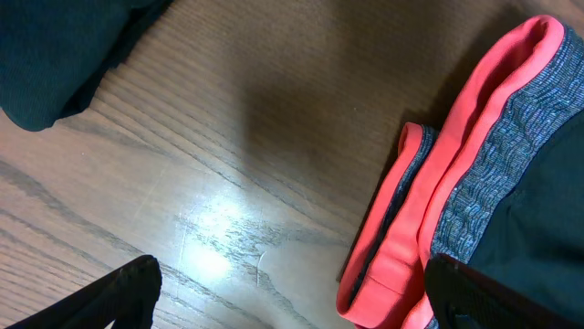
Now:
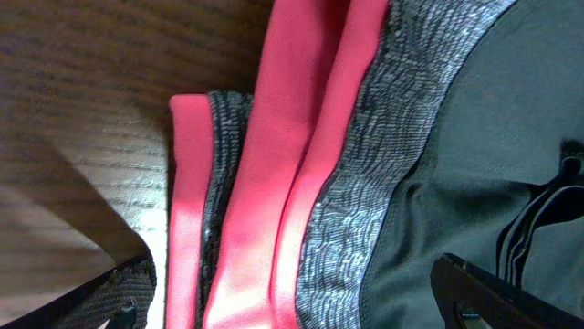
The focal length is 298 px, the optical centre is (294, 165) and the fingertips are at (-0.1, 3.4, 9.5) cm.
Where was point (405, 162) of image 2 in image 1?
[507, 182]
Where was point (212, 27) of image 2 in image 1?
[431, 95]
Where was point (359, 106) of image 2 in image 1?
[487, 140]
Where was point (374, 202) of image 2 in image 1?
[485, 204]
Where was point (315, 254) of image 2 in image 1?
[447, 222]
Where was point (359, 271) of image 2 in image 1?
[468, 252]
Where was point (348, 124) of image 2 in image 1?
[480, 146]
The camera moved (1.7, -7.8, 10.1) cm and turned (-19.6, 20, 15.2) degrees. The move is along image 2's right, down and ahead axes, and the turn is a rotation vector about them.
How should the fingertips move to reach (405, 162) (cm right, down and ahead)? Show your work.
Match in image 1: (507, 182)
Lens distortion: small
With the camera's turn undone = (507, 182) rotated by (19.6, -20, -15.2) degrees = (370, 44)
Parallax in y = 44 - 162 = -118 px
Pixels from centre = 44 - 165 = -121 px
Depth = (focal length * move down - pixels from centre * move ahead) / parallax = (298 * (-7.8) - (-121) * 10.1) / (-118) = (-2324.4 - (-1222.1)) / (-118) = -1102.3 / (-118) = 9.3 cm
Right of the camera = (x - centre x) * depth / focal length = (405 - 294) * 9.3 / 298 = 3.5 cm
Down from the camera = (y - centre y) * depth / focal length = (162 - 165) * 9.3 / 298 = -0.1 cm
From the fingertips = (right, down, depth) - fingertips = (3.5, -0.1, 9.3) - (-0.1, 3.4, 9.5) = (3.6, -3.5, -0.2) cm
Would the fingertips close on that exact spot? no
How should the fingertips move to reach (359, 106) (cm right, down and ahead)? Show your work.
Match in image 1: (487, 140)
Lens distortion: small
With the camera's turn undone = (487, 140) rotated by (19.6, -20, -15.2) degrees = (350, 5)
Parallax in y = 5 - 106 = -101 px
Pixels from centre = 5 - 165 = -160 px
Depth = (focal length * move down - pixels from centre * move ahead) / parallax = (298 * (-7.8) - (-160) * 10.1) / (-101) = (-2324.4 - (-1616)) / (-101) = -708.4 / (-101) = 7.0 cm
Right of the camera = (x - centre x) * depth / focal length = (359 - 294) * 7.0 / 298 = 1.5 cm
Down from the camera = (y - centre y) * depth / focal length = (106 - 165) * 7.0 / 298 = -1.4 cm
From the fingertips = (right, down, depth) - fingertips = (1.5, -1.4, 7.0) - (-0.1, 3.4, 9.5) = (1.6, -4.8, -2.5) cm
Would the fingertips close on that exact spot? no
